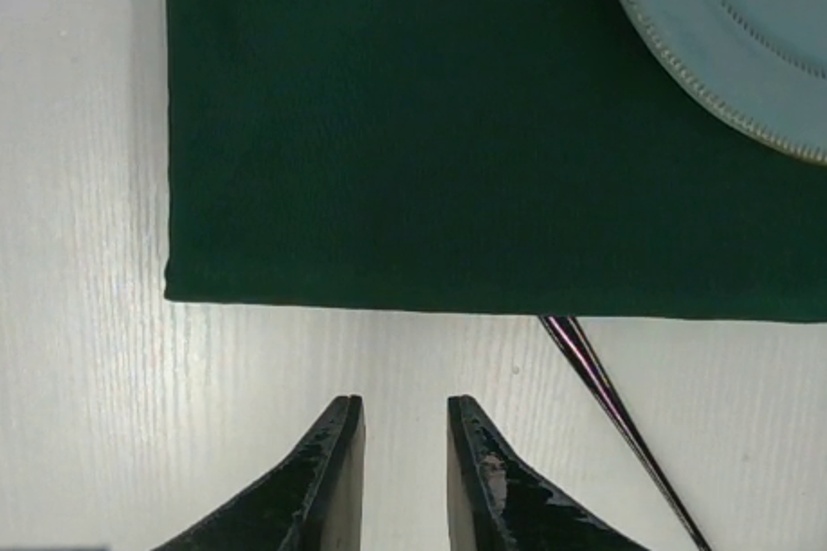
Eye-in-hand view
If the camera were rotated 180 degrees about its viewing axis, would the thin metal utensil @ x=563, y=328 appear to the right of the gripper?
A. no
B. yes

A. no

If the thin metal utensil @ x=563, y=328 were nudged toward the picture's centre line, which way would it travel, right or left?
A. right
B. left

B. left

